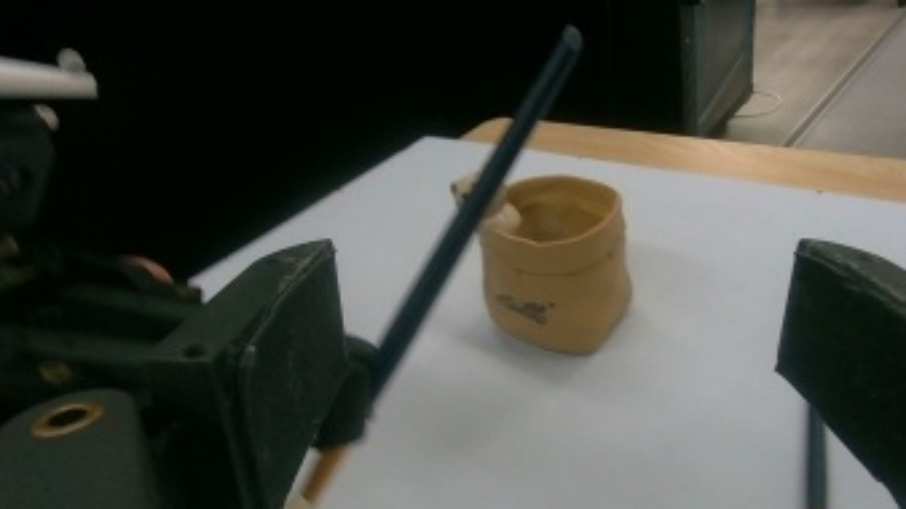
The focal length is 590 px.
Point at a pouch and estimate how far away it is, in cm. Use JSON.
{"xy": [553, 261], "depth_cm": 28.5}
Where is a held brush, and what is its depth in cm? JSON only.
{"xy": [473, 221], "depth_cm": 14.7}
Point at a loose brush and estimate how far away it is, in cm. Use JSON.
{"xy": [813, 502], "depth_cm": 22.6}
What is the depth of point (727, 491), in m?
0.244
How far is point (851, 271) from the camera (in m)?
0.086
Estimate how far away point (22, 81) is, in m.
0.159
